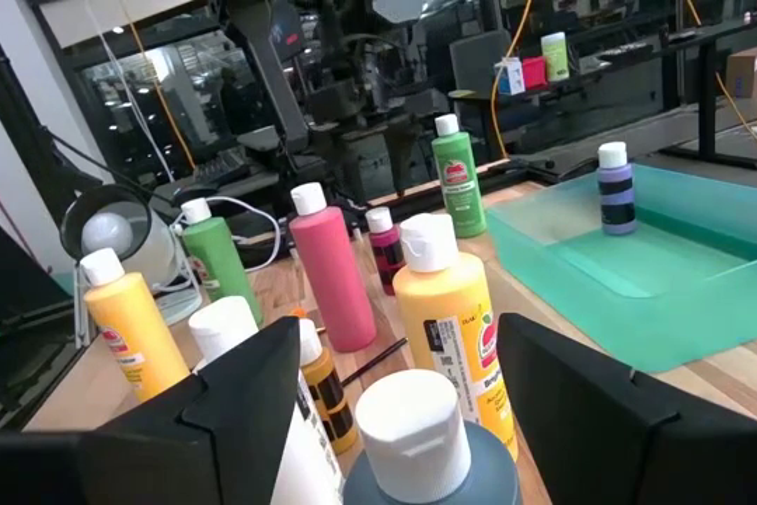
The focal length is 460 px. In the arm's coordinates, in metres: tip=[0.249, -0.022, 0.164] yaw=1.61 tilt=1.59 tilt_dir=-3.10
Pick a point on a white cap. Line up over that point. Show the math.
White cap: pixel (408, 418)
Going straight down, the gripper lands at: (438, 433)
Error right in the picture ≈ -0.007 m
Error up in the picture ≈ 0.004 m
Picture right, in the arm's axes = (cos(yaw), sin(yaw)) = (cos(1.61), sin(1.61)) = (-0.039, 0.999)
Picture up, in the arm's axes = (-sin(yaw), cos(yaw)) = (-0.999, -0.039)
Move = error right × picture right + error up × picture up = -0.007 × (-0.039, 0.999) + 0.004 × (-0.999, -0.039) = (-0.004, -0.007) m
New position = tip + move = (0.249, -0.022) + (-0.004, -0.007) = (0.245, -0.029) m
Length of the move = √((-0.004)² + (-0.007)²) = 0.008 m
Lined up before the move (within 0.02 m)? 0.008 < 0.02, so yes
